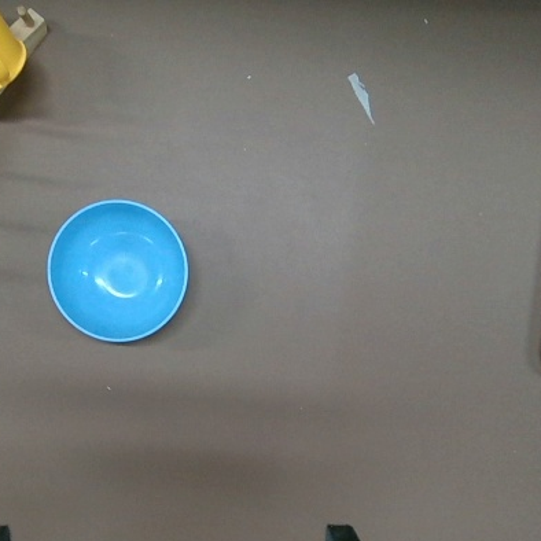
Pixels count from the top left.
Q: How broad is the blue bowl at pixel (118, 257)? In millimeters, please. Answer in JSON.
A: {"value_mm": 134}
